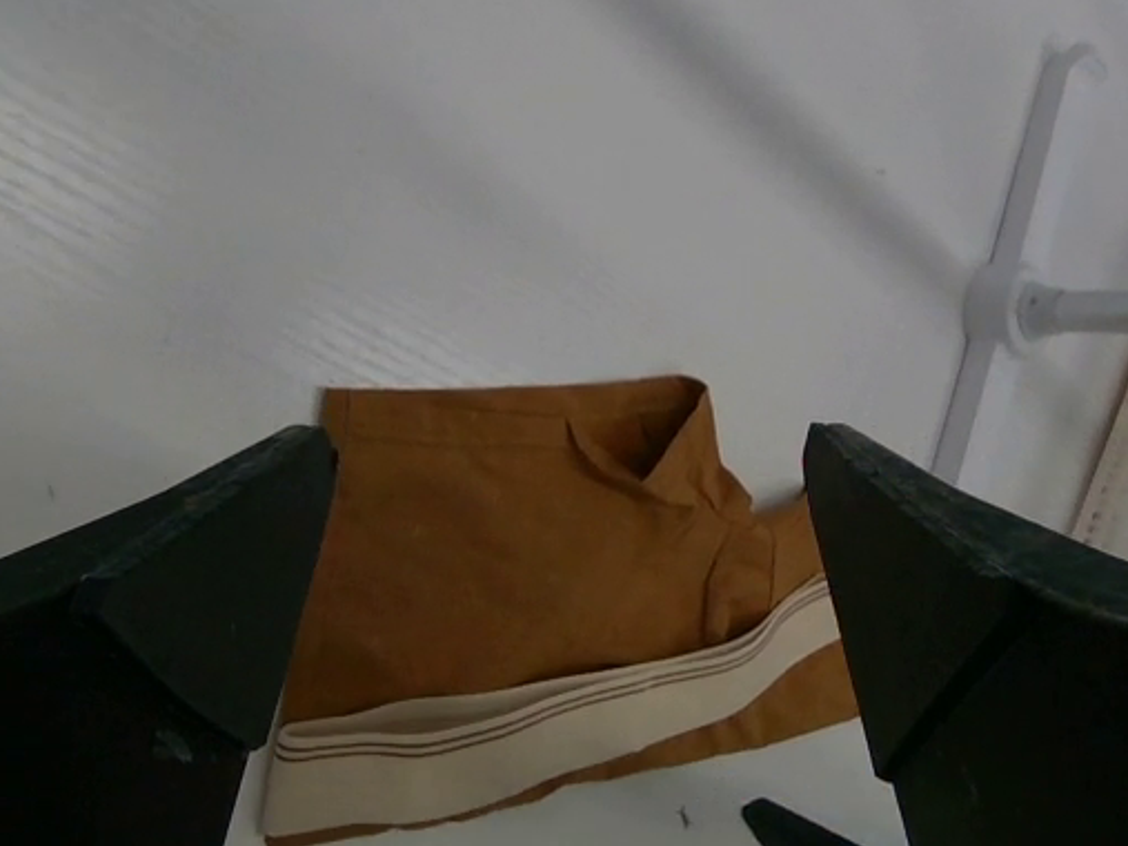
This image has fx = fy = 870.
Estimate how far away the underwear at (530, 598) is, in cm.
37.1
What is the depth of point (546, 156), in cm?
35.4
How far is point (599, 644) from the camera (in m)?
0.38
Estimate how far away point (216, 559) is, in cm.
10.8
